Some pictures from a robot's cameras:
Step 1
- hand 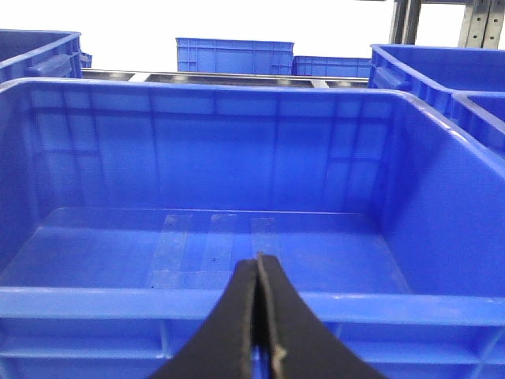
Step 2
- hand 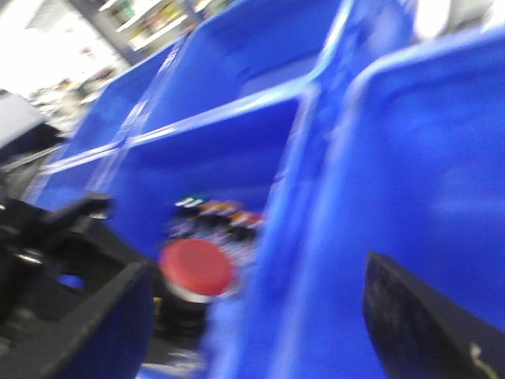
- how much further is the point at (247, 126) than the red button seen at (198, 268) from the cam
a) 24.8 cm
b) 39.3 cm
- a
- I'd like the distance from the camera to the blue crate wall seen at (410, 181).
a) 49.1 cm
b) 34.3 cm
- b
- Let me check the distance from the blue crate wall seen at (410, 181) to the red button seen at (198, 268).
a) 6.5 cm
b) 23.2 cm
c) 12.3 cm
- b
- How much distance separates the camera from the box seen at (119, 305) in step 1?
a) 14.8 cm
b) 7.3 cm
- a
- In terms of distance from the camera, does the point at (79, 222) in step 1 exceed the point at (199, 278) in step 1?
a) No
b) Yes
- b
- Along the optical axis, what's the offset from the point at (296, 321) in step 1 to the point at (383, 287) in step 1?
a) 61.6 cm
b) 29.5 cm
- b
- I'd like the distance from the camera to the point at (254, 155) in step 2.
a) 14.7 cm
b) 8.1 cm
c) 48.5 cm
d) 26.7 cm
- c
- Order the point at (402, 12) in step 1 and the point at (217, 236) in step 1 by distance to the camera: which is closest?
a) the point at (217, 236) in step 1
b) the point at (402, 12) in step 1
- a
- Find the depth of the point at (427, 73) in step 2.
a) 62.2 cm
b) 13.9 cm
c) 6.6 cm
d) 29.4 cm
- d
